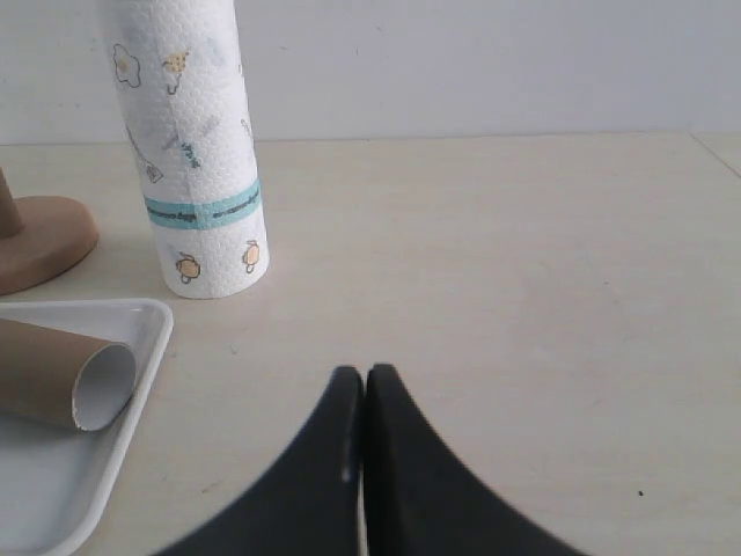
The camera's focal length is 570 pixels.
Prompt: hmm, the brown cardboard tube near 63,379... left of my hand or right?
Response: left

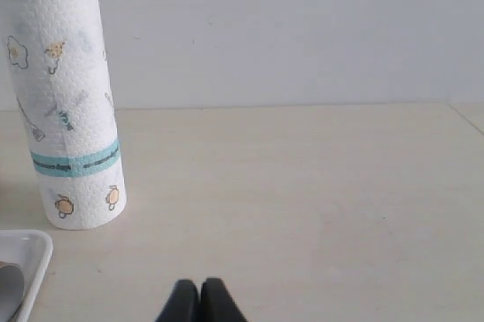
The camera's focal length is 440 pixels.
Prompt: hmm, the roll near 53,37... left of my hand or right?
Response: left

